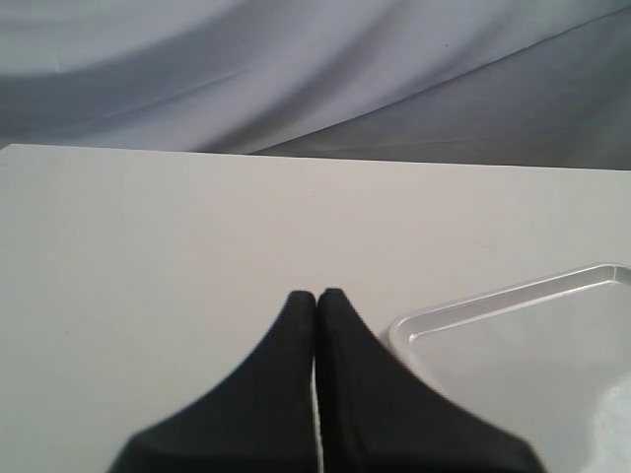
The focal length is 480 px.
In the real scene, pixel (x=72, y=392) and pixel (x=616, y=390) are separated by 38.5 cm, point to point.
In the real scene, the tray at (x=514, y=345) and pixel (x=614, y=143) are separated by 111.2 cm, point to point.
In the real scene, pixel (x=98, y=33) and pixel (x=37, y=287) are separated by 78.3 cm, point to point.
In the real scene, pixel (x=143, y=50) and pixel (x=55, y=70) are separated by 20.1 cm, point to point.
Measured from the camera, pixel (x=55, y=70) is 109.5 cm away.
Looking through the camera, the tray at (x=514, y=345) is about 38.4 cm away.
